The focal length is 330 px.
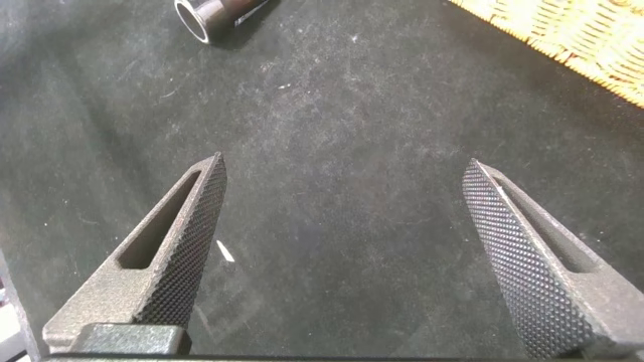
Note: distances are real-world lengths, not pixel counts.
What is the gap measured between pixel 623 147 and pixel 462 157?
97 mm

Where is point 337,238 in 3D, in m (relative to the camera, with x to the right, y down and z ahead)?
(0.013, 0.040, 0.242)

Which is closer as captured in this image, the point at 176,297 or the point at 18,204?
the point at 176,297

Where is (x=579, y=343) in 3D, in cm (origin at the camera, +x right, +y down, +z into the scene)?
(5.8, 3.6, 7.2)

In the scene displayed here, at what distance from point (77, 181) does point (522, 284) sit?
14.94 inches

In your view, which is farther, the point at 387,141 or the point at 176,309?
the point at 387,141

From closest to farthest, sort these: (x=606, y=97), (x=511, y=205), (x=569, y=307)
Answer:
(x=569, y=307) → (x=511, y=205) → (x=606, y=97)

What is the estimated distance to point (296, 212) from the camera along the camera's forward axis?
10.08 inches

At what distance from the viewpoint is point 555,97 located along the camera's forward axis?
0.749ft

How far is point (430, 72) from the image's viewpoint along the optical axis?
25.9 centimetres

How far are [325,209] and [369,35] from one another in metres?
0.158

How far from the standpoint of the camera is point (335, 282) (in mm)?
234

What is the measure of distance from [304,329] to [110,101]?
30.7 cm

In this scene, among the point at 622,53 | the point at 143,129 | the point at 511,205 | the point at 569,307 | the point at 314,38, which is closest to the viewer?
the point at 569,307

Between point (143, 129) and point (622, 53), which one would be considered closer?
point (622, 53)

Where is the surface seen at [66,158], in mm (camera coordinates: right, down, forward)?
(-262, -27, 335)

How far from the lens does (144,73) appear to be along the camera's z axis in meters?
0.345

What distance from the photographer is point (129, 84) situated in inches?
13.57

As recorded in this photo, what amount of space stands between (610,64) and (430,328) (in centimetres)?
20.4

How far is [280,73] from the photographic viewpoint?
29.8cm

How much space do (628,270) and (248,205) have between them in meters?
0.255

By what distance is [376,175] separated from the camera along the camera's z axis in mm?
247

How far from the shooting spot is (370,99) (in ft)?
0.873
